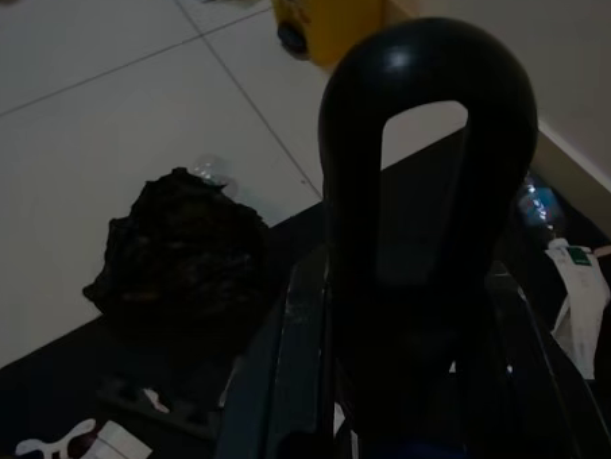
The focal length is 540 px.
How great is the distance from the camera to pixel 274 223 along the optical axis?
832mm

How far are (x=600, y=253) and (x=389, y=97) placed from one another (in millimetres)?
779

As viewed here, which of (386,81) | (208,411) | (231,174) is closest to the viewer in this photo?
(386,81)

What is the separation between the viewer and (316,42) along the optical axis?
3.141ft

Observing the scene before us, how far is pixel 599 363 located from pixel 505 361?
0.683 m

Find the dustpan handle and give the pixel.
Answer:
(425, 223)

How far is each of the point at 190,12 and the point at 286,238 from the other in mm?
596

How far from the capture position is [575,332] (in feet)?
2.064

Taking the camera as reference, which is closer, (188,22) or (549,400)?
(549,400)

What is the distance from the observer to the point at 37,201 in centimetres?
89.9

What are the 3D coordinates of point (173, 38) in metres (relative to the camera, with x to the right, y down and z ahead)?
(-0.262, -0.382, 1.078)

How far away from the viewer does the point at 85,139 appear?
952mm

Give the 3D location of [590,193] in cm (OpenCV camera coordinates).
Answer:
(41.2, -5.1, 73.9)

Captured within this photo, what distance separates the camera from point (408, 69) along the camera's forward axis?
0.061m

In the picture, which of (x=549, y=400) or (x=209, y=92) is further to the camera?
(x=209, y=92)

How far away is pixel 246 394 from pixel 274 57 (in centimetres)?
101.9

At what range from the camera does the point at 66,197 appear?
0.895 metres

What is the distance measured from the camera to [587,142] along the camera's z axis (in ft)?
2.348
